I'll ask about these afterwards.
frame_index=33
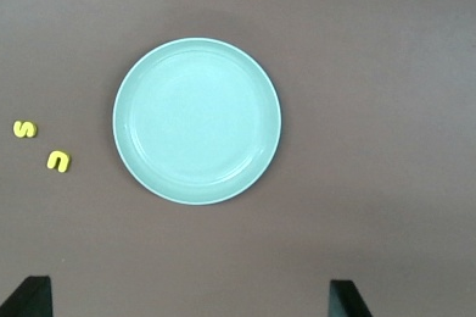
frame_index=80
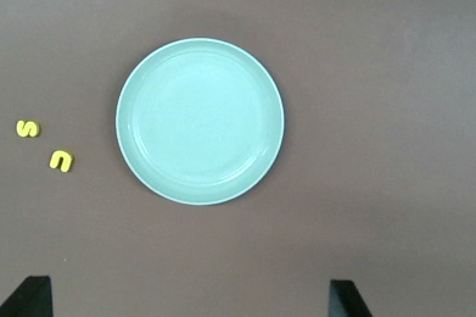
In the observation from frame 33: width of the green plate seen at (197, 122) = 200 millimetres
